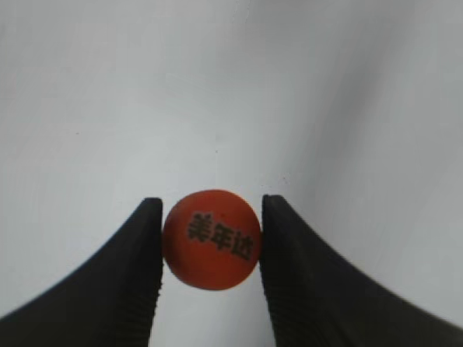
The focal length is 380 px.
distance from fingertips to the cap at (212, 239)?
The straight-line distance between the gripper tips and the cap at (212, 239) is 17 mm.
